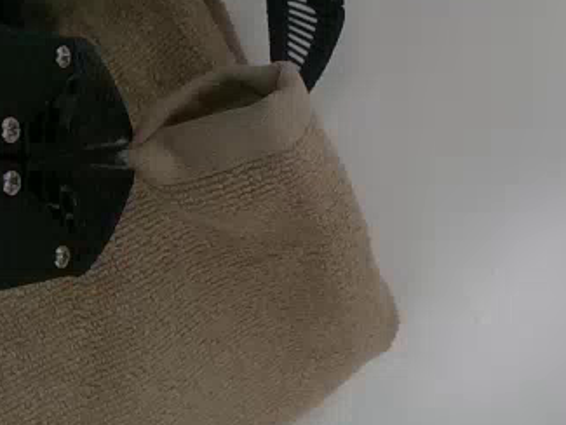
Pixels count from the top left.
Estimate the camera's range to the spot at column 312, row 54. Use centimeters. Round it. Roughly 29 centimeters.
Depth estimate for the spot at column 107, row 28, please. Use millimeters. 283 millimeters.
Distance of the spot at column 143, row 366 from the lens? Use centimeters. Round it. Around 29 centimeters.
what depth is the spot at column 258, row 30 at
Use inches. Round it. Close to 13 inches.
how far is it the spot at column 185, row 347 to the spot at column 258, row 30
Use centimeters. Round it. Estimated: 16 centimeters.
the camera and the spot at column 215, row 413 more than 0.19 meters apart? yes
